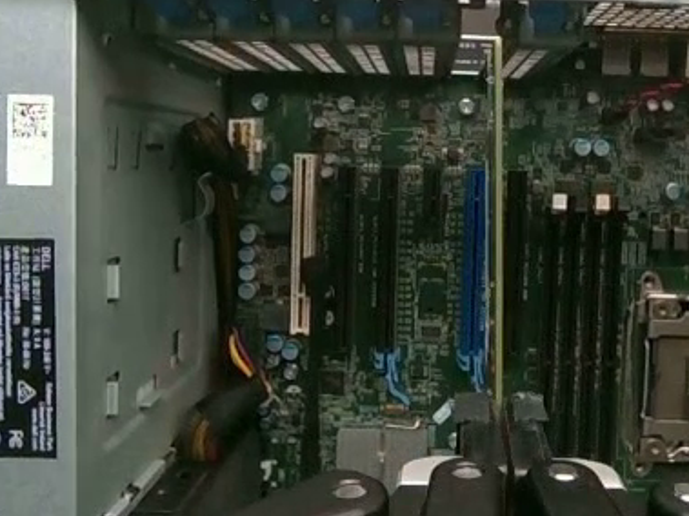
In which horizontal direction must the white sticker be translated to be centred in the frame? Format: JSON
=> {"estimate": "right"}
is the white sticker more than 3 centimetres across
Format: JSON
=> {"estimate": false}
